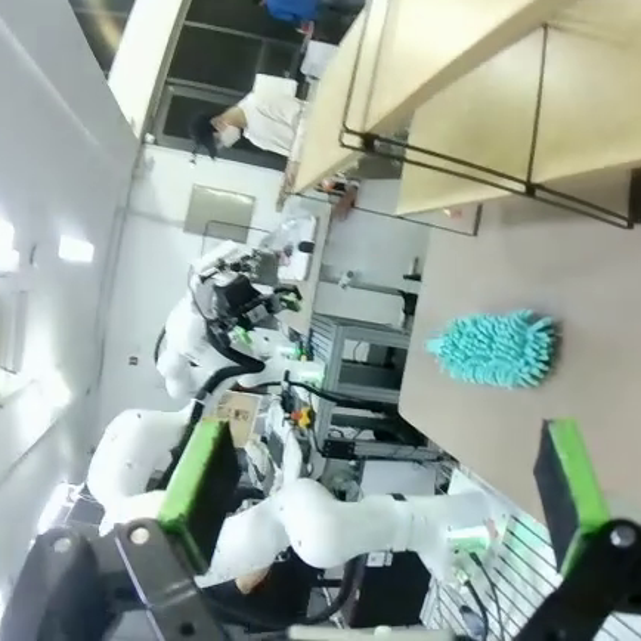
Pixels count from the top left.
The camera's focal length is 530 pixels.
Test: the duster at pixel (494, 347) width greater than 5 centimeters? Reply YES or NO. YES
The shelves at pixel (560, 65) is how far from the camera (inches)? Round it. 19 inches
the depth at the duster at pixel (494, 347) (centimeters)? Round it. 74 centimeters
